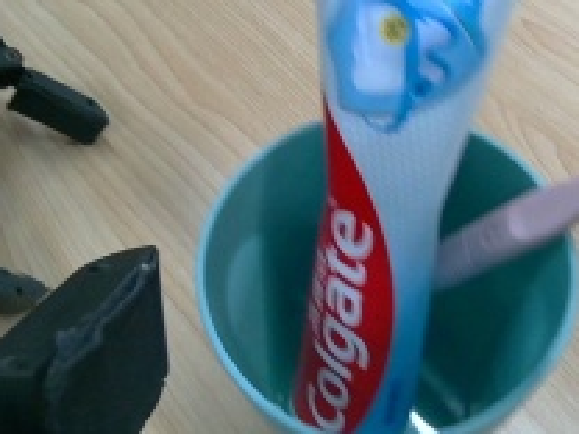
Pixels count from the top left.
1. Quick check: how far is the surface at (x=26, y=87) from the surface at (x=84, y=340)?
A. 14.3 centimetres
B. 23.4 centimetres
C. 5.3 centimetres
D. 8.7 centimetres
B
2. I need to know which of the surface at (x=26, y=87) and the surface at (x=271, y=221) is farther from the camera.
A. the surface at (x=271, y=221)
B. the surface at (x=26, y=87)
B
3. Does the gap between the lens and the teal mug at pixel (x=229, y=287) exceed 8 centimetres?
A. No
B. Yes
B
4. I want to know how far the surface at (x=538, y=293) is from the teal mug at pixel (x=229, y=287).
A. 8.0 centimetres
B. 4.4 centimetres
A
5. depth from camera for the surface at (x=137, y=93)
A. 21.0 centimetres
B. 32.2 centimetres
B
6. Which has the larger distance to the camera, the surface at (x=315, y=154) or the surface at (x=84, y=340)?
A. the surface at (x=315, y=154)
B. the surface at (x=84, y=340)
A
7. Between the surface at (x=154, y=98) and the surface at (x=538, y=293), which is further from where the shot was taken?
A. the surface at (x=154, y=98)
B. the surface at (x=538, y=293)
A
